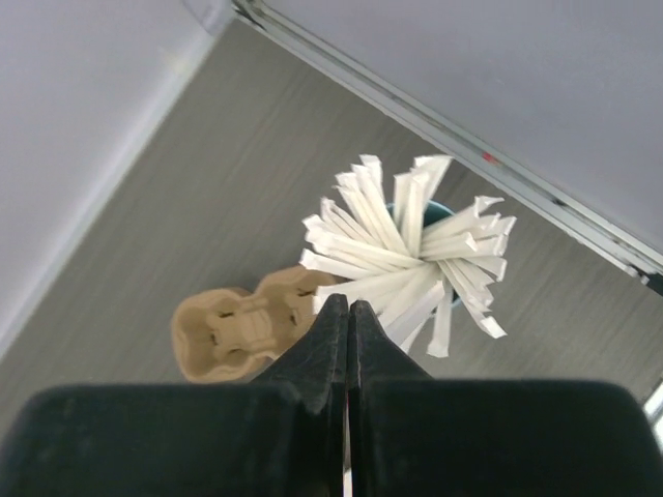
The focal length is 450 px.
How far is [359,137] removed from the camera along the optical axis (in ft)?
1.891

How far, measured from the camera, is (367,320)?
120 millimetres

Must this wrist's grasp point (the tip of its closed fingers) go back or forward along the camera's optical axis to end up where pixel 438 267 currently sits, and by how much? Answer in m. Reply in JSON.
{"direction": "forward", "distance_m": 0.246}

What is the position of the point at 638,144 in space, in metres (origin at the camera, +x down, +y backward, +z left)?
(-0.082, -0.338, -0.243)

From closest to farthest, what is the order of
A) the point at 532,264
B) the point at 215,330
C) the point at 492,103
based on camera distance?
the point at 492,103
the point at 532,264
the point at 215,330

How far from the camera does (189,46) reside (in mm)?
660

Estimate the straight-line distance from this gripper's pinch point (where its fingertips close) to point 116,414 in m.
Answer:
0.118

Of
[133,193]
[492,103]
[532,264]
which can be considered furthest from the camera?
[133,193]

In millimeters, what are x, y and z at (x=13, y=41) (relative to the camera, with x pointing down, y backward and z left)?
(-221, -497, 338)

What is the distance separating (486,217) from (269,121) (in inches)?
15.59

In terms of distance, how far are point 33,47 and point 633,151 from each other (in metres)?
0.617

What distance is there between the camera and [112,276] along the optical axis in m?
0.668

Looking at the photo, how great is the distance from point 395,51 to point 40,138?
0.450 meters

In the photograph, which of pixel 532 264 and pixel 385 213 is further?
pixel 532 264

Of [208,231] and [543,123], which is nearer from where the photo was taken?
[543,123]

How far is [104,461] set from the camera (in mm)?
31

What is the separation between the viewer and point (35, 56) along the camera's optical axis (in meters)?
0.522

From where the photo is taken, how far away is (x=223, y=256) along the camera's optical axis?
0.617 meters

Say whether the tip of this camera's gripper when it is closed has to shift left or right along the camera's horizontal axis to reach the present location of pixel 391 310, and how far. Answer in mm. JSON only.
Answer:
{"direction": "right", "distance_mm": 43}

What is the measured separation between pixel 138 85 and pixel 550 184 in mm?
567

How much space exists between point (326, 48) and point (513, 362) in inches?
18.27

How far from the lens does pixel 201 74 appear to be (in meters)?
0.662

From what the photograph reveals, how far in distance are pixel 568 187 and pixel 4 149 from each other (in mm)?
671

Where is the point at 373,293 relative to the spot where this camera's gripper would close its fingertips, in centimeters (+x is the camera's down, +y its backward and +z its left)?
(1.8, -22.4, -2.9)

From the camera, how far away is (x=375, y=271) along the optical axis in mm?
381

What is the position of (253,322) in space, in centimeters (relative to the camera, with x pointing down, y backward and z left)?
(8.4, -51.1, 8.7)

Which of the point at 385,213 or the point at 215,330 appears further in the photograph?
the point at 215,330
